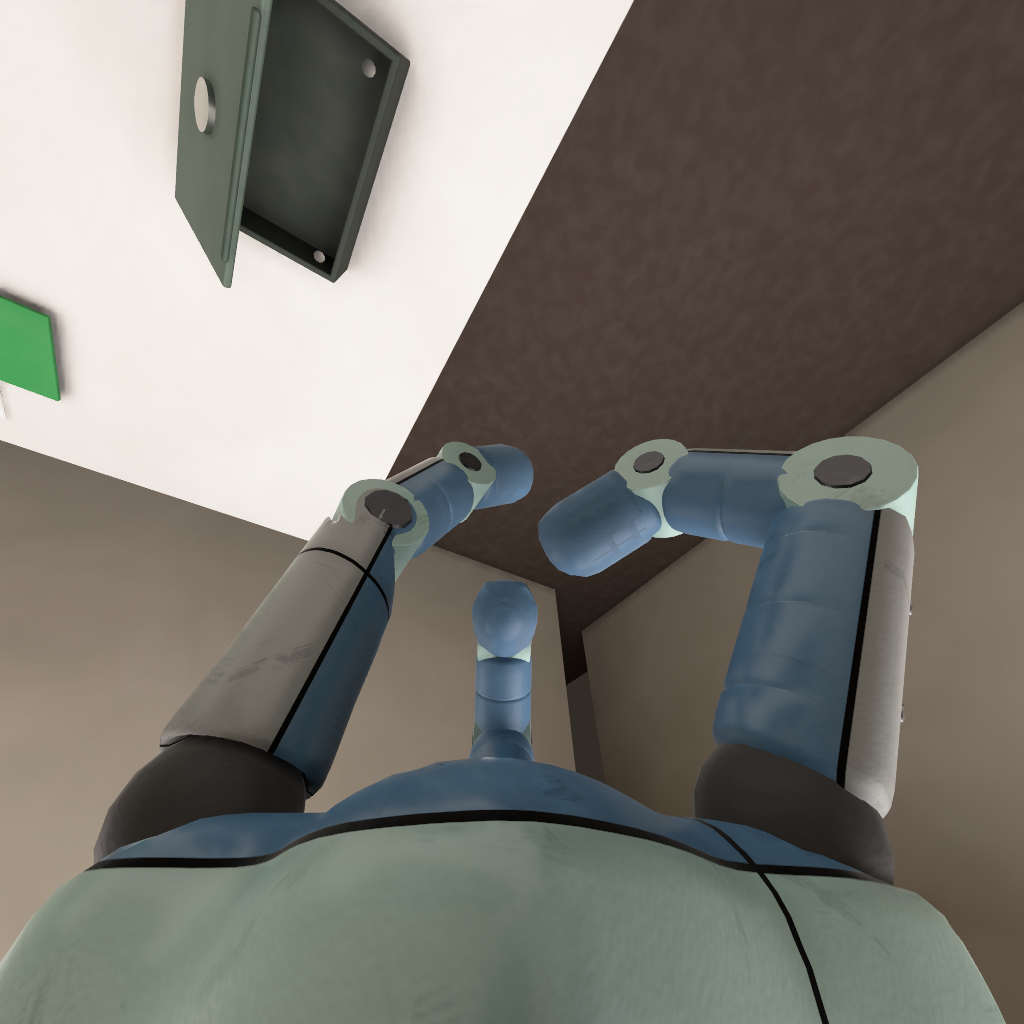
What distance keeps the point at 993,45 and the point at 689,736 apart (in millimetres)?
1957

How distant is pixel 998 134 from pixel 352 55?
4.752 ft

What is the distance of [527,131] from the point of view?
1.250ft

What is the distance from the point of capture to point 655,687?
1.807 meters

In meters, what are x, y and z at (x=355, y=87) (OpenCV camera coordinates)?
(-0.131, -0.356, 0.355)

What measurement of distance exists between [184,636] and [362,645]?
4.717 feet

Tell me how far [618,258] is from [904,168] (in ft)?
2.183

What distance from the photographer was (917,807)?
40.05 inches

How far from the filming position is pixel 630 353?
1284mm

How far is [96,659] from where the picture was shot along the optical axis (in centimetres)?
103.4

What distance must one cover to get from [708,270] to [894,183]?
42.9 centimetres

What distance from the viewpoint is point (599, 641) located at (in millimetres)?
2223

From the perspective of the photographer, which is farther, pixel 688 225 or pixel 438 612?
pixel 438 612

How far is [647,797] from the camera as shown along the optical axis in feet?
5.407

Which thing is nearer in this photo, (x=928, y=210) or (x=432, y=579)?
(x=928, y=210)

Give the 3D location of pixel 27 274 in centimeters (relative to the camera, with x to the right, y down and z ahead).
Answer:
(-51.6, -25.3, 45.1)

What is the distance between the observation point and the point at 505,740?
0.122m

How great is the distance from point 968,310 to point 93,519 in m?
2.591

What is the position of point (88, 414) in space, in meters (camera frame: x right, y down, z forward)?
(-0.567, -0.130, 0.567)

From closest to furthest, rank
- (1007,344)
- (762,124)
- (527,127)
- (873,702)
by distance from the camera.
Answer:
(873,702)
(527,127)
(762,124)
(1007,344)

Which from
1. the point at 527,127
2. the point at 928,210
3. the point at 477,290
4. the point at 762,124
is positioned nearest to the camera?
the point at 527,127

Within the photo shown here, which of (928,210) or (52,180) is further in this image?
(928,210)

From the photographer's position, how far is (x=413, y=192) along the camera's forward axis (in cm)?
41.0
